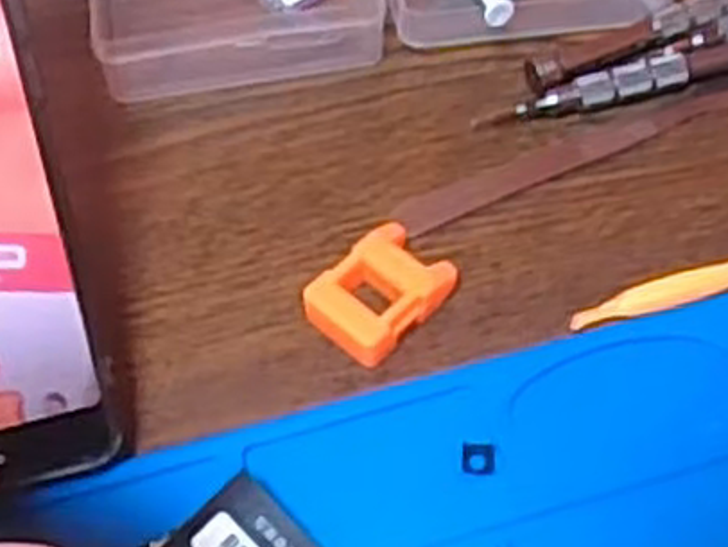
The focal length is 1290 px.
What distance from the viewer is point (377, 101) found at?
0.381 meters

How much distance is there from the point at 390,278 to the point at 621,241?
66mm

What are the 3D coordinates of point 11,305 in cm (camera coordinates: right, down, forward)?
(-8.2, 0.8, 30.4)

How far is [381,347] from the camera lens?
32.3 cm

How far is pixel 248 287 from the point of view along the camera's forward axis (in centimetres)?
34.6

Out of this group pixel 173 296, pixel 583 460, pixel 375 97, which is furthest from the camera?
pixel 375 97

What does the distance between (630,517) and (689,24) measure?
158 millimetres

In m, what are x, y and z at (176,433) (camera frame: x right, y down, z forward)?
(-0.046, 0.039, 0.322)

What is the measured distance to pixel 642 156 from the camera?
14.32 inches

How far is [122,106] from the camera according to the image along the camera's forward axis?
0.382 metres

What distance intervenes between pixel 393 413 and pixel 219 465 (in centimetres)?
4.4

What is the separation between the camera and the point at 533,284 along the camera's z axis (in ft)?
1.124

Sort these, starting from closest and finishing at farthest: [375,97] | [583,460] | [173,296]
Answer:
[583,460], [173,296], [375,97]

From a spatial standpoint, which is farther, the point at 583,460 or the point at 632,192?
the point at 632,192

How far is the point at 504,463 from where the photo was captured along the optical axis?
31.2 centimetres

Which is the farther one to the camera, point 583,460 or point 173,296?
point 173,296

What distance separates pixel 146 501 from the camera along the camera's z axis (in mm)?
307

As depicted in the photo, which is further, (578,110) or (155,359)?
(578,110)

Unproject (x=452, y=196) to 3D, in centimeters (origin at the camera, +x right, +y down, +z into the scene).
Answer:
(2.5, -2.1, 35.9)

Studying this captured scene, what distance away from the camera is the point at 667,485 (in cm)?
30.6

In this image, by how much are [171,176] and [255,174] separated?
24mm

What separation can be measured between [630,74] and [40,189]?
6.72 inches

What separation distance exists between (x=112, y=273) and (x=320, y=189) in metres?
0.062
